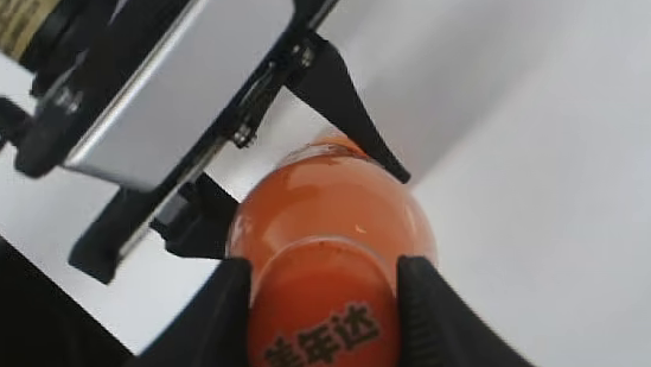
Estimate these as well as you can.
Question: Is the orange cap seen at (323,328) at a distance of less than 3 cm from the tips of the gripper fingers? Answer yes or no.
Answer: Yes.

